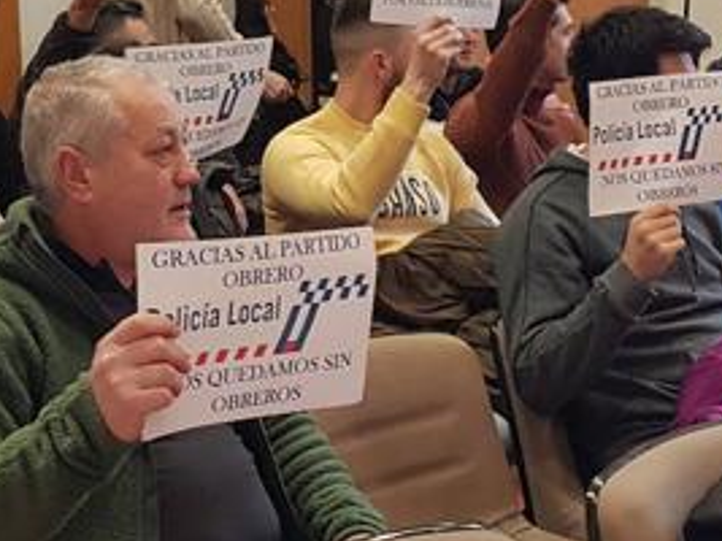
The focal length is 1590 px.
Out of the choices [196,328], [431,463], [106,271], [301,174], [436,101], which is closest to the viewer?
[196,328]

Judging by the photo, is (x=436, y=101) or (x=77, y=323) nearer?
(x=77, y=323)

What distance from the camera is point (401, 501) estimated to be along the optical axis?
8.10 feet

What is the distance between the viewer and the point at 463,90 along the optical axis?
176 inches

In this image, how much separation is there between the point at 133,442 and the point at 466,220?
2.02 meters

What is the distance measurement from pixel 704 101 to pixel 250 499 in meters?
1.17

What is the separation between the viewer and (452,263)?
321cm

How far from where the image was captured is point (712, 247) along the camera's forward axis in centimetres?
299

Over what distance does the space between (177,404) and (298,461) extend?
1.62ft

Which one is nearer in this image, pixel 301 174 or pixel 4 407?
pixel 4 407

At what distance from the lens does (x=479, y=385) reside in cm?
259

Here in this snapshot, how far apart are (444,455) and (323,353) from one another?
0.93 meters

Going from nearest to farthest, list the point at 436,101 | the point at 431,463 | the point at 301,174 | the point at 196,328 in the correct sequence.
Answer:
the point at 196,328 → the point at 431,463 → the point at 301,174 → the point at 436,101

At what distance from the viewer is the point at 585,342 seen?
8.33 feet

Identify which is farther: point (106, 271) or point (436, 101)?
point (436, 101)

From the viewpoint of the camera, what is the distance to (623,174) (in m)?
2.57

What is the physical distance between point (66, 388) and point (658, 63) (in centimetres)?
163

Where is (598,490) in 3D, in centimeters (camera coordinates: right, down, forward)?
(27, 25, 184)

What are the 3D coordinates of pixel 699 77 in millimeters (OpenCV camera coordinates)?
(553, -318, 2642)

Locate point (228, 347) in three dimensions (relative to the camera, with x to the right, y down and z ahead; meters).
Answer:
(-0.13, 0.08, 1.57)

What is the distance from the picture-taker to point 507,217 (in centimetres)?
281

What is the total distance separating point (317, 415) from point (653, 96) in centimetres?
77

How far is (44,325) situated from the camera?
1.75m
